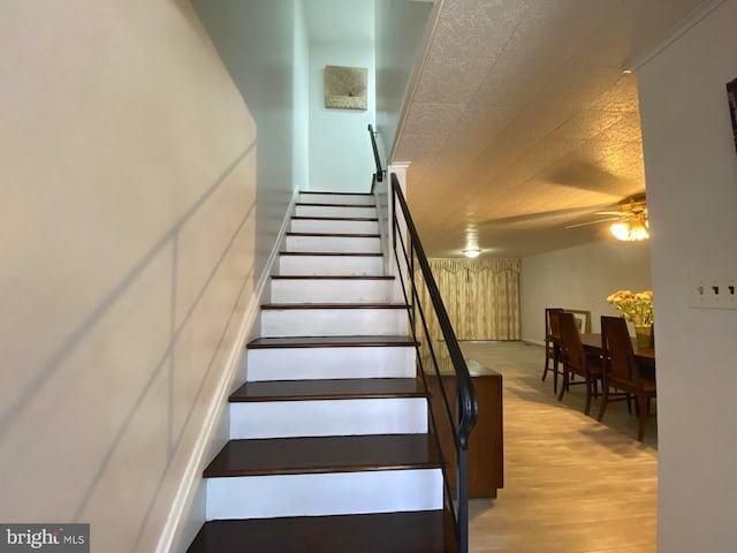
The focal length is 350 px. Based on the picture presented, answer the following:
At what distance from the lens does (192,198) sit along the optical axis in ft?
3.96

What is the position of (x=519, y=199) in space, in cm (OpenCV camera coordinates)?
(149, -76, 341)

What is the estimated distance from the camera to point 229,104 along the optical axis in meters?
1.57

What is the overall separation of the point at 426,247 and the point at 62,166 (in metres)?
6.29

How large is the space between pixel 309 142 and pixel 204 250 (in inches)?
161

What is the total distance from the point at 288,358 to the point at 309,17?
4761 millimetres

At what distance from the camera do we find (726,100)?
3.52 feet

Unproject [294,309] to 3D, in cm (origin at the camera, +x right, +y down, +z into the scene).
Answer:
(-46, 20, 213)

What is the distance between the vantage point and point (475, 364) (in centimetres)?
262

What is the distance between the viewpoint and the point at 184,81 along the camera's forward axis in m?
1.13

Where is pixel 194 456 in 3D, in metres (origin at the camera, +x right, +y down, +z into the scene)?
(-0.60, 0.62, 1.19)

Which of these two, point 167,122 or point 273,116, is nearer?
point 167,122

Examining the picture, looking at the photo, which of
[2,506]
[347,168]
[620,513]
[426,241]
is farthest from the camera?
[426,241]

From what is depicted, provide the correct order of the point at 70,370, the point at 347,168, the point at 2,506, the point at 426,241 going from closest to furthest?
the point at 2,506, the point at 70,370, the point at 347,168, the point at 426,241

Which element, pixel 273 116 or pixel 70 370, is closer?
pixel 70 370

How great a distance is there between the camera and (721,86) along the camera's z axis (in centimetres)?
109

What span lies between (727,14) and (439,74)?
0.89 meters

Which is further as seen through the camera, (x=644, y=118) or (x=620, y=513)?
(x=620, y=513)

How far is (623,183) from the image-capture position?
297 cm

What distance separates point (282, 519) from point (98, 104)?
1381 mm

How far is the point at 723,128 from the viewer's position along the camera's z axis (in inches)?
42.7

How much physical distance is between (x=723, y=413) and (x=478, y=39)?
148cm

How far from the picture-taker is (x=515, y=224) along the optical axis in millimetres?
4660
